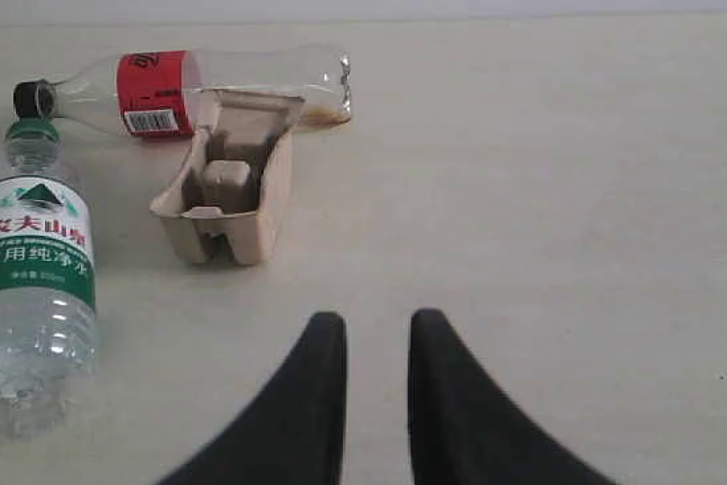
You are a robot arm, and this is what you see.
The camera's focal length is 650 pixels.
Prompt: How much further along its pointing direction must the tool tip go to reach the level of the slim bottle at (186, 90) (inches)?
Response: 14.2 inches

Prompt: Do you know how far the fingertips are from the wider bottle at (25, 276) (inches)?
Response: 9.6 inches

Prompt: Should the TCP slide left or right to align with the slim bottle at (186, 90)?
Response: left

